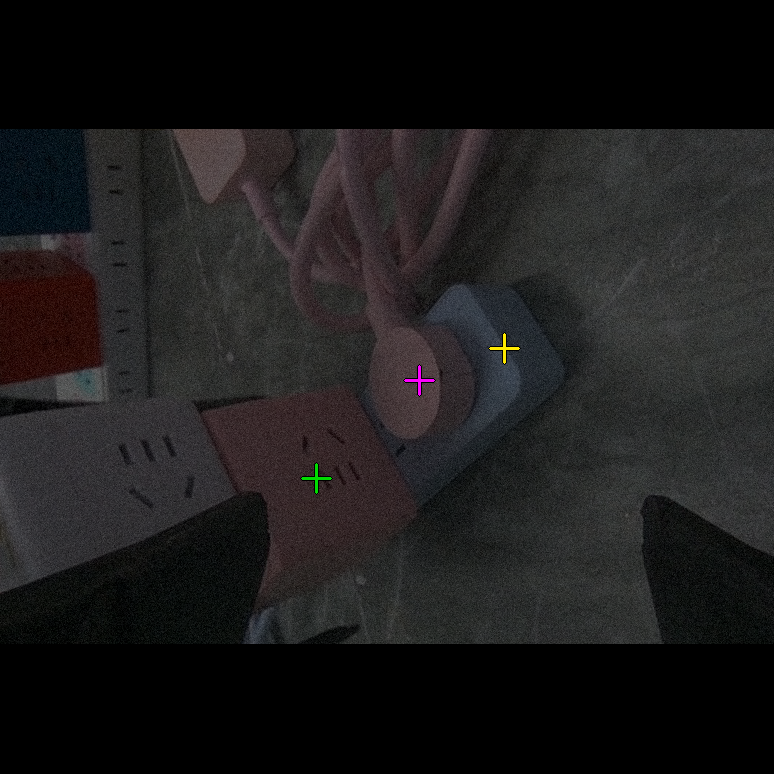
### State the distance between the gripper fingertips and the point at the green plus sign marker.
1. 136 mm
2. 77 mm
2. 77 mm

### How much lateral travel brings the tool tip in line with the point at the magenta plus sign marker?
left by 12 mm

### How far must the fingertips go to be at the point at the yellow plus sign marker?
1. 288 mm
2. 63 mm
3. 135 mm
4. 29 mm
2. 63 mm

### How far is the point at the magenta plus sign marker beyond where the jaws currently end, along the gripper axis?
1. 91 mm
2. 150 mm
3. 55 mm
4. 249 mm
3. 55 mm

